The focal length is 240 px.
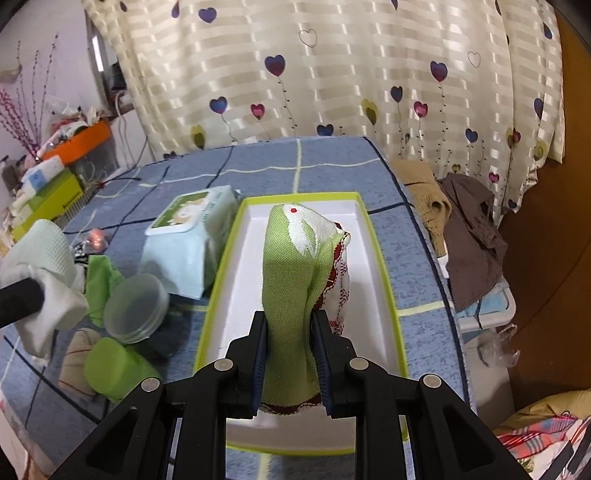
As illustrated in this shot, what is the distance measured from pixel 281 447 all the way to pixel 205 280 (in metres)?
0.16

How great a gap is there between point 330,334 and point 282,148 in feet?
1.65

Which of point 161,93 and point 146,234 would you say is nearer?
point 146,234

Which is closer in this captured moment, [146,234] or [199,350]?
[199,350]

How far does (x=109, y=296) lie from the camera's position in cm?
22.4

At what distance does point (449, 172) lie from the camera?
27.24 inches

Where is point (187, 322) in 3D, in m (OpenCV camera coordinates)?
(-0.111, 0.084, 0.220)

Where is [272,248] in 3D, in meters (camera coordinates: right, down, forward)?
(-0.012, 0.004, 0.125)

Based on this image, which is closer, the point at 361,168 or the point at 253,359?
the point at 253,359

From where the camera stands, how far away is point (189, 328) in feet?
0.70

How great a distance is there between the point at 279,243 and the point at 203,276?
121mm

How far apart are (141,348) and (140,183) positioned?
487 millimetres

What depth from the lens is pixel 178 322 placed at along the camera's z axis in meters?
0.22

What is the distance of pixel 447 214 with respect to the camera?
0.48 m

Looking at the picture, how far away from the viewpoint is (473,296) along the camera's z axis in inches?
19.91

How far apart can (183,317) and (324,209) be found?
220 millimetres

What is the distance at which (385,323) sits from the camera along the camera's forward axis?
191 millimetres

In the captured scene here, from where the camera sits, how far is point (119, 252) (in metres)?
0.32

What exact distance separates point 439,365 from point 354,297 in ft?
0.35

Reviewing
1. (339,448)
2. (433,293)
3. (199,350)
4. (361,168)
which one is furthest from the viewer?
(361,168)

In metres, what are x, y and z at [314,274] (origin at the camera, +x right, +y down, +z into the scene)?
(0.010, 0.018, 0.125)

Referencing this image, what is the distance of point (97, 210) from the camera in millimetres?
451

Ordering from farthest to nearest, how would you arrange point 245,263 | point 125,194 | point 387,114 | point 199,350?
point 387,114 > point 125,194 > point 245,263 > point 199,350
